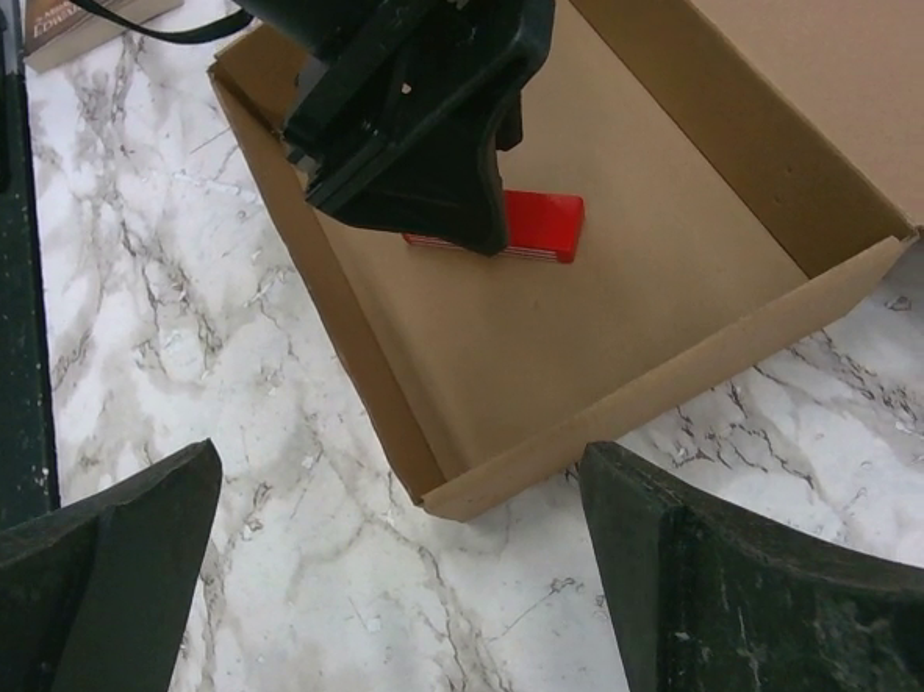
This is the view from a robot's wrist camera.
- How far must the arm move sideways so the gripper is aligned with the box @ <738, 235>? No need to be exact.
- right 15 centimeters
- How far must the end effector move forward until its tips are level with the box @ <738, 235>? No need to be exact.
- 14 centimeters
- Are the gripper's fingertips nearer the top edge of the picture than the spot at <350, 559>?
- yes
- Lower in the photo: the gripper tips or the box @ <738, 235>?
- the gripper tips
